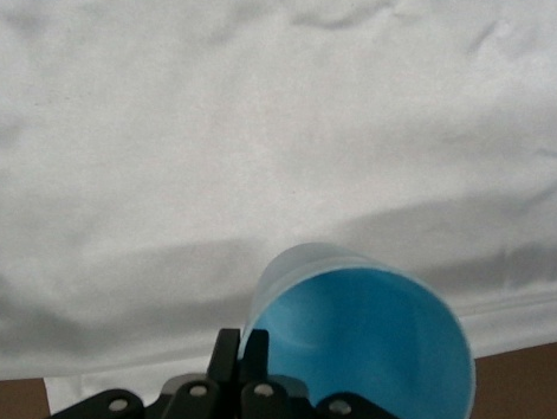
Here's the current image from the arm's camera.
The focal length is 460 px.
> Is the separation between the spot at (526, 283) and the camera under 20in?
yes
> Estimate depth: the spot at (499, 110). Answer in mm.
292mm
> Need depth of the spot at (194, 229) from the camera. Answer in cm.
29.1cm
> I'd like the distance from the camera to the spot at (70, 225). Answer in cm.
28.8cm
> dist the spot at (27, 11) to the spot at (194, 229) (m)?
0.166m
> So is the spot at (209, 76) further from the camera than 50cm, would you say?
no
